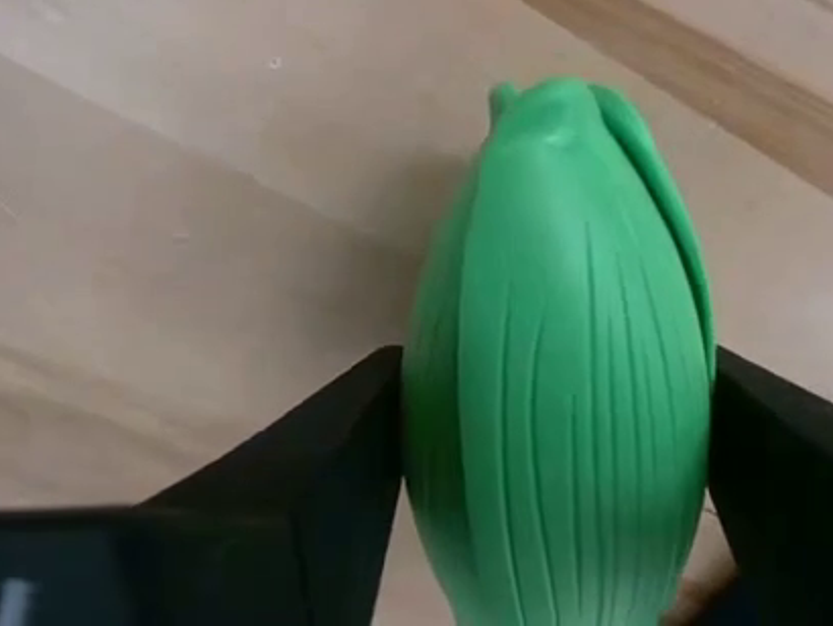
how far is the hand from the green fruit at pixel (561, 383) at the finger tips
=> 0.030m
